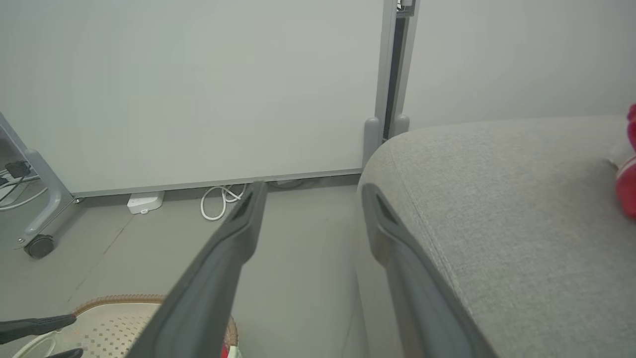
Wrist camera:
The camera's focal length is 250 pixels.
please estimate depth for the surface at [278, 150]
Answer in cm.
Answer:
around 68.7 centimeters
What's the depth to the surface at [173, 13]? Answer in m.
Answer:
around 0.482 meters
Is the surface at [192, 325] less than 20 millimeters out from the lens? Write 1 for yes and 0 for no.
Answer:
0
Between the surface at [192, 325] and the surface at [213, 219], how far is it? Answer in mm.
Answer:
around 719 millimeters
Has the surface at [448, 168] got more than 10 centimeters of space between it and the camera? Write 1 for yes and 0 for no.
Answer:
1
